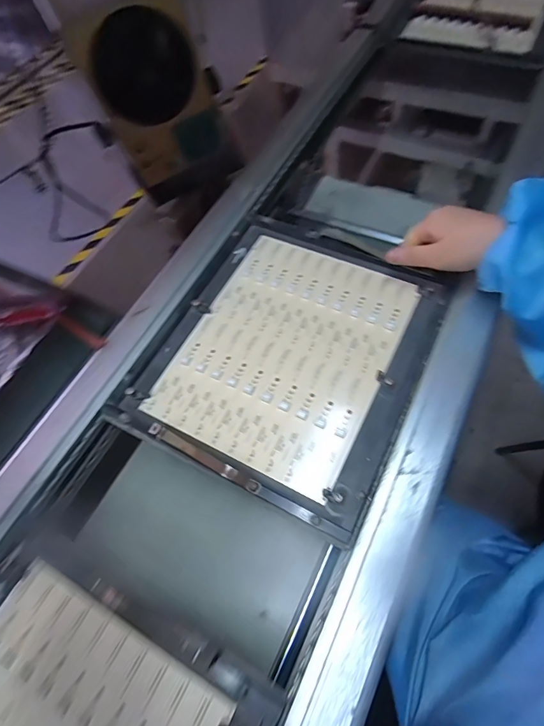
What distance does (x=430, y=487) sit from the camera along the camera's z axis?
315 mm

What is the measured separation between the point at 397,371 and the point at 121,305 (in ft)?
1.196

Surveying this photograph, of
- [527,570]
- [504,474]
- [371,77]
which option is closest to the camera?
[527,570]

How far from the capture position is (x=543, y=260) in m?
0.330

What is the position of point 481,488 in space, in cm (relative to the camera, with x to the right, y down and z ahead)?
(59.6, 35.5, 103.5)

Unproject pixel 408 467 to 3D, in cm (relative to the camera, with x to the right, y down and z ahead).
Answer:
(12.0, 9.2, 32.5)

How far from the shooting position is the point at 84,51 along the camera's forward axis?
41.8 centimetres

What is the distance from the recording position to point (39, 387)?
45.3 centimetres

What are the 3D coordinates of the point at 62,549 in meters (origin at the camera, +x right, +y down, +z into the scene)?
(-0.196, 0.175, 0.367)

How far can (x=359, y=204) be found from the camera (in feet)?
2.133

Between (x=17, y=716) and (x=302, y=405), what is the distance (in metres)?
0.324

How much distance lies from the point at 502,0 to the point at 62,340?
855 millimetres

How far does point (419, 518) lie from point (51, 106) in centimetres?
76.8

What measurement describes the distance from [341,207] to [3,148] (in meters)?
0.542

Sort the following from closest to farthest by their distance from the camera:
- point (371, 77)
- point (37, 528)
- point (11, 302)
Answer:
point (37, 528) → point (11, 302) → point (371, 77)

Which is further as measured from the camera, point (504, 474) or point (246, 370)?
point (504, 474)

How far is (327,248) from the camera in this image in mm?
460

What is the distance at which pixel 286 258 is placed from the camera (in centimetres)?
46.5

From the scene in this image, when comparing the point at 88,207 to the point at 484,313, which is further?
the point at 88,207

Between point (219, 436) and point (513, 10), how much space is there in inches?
31.70

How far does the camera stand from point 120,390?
0.401 meters

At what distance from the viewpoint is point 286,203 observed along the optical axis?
632mm

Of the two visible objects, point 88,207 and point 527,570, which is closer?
point 527,570
